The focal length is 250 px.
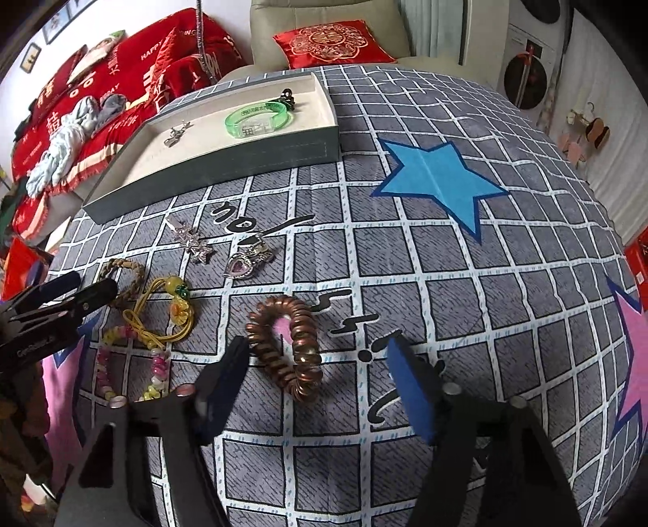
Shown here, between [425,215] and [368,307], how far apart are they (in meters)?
0.084

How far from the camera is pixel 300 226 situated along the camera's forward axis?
16.8 cm

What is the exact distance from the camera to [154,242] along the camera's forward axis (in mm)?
178

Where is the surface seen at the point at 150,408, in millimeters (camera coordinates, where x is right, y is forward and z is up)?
(-56, 61, -44)

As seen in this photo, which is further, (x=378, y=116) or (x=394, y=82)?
(x=394, y=82)

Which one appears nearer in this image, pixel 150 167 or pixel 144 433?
pixel 144 433

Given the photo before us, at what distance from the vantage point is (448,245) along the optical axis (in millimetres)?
151

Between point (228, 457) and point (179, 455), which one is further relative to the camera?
point (228, 457)

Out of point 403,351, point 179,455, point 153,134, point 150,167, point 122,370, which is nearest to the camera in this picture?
point 179,455

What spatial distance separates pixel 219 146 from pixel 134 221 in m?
0.122

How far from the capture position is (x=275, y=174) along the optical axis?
20.0 centimetres

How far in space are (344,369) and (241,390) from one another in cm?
5.6

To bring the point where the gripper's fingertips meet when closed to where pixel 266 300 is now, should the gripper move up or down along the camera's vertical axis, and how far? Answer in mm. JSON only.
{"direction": "up", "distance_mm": 23}

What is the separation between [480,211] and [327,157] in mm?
134

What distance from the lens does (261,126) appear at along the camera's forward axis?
0.233 m

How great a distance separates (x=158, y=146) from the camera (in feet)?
0.896

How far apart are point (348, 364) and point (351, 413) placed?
0.025 meters

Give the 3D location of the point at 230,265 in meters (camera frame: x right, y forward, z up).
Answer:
(-0.056, 0.154, 0.008)

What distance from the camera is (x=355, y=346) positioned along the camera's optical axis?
12.5 cm

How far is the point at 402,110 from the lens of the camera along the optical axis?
0.254 metres

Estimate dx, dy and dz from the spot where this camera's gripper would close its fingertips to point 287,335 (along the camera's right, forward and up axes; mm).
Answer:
(-17, 3, 5)

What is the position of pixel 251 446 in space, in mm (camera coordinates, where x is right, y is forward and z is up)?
(-34, 103, -87)

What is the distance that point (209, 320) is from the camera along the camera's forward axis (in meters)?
0.140

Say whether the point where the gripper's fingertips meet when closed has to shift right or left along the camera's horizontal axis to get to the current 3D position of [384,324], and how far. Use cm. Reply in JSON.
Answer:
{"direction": "right", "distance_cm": 3.5}

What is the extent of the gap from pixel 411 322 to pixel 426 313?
0.035 ft

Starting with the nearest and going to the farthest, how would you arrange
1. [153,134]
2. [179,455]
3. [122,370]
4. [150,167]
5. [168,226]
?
[179,455] < [122,370] < [168,226] < [150,167] < [153,134]

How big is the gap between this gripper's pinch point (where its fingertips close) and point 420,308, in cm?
6.0
